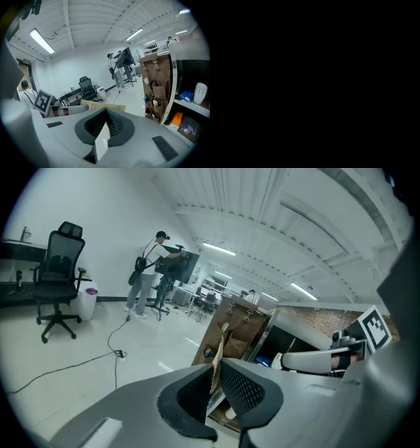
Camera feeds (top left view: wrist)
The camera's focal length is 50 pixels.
From the lens, the point at 130,75 is about 2.26 m away.
The z-distance from the camera to the point at 65,52 is 1.76 m.
The actual distance between the point at 63,75 and the point at 107,92 is close to 2.23 m.
Checking the point at 109,97 against the point at 101,71, the farther from the camera turns out to be the point at 101,71.
The distance from the camera to the point at 76,53 is 1.94 m.
The Euclidean distance from the point at 101,71 to the point at 109,97 measures 1.30 m.
The distance from the point at 76,53 to the point at 130,75 is 2.80 m.
